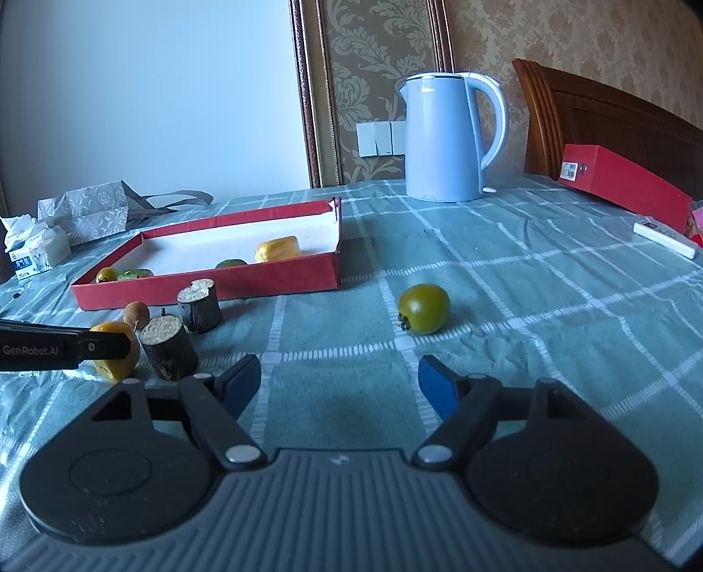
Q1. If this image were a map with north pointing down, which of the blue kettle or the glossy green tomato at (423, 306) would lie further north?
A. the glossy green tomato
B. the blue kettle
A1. A. the glossy green tomato

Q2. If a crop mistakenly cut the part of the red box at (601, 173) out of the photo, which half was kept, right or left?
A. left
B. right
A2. A. left

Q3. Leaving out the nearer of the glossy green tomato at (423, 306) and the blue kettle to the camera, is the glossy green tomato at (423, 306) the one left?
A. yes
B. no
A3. B. no

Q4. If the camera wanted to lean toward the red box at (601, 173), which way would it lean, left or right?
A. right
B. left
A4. A. right

